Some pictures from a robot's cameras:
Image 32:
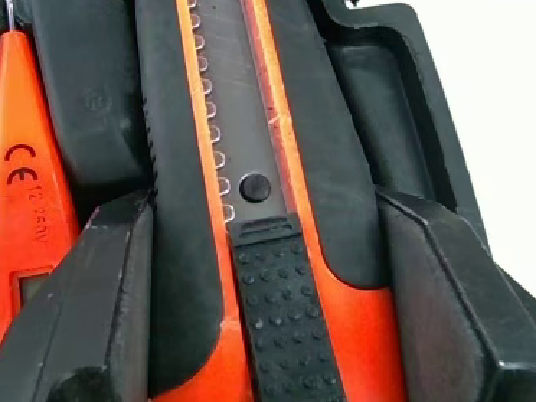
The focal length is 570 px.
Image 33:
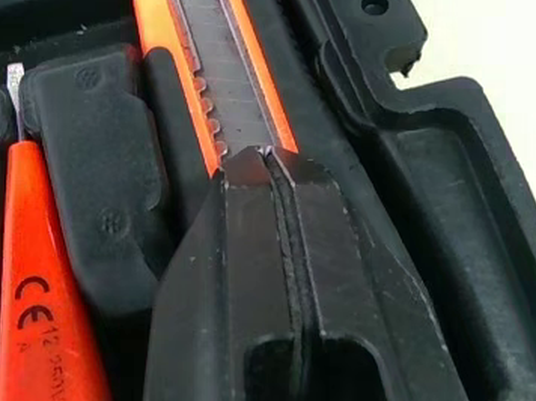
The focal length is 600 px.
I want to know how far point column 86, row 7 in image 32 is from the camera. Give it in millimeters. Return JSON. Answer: {"estimate_mm": 111}
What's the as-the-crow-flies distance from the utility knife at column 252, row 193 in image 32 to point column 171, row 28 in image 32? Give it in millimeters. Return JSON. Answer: {"estimate_mm": 35}
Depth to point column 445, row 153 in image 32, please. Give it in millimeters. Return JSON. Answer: {"estimate_mm": 102}
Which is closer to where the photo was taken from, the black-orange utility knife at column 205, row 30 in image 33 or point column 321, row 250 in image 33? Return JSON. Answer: {"estimate": "point column 321, row 250 in image 33"}
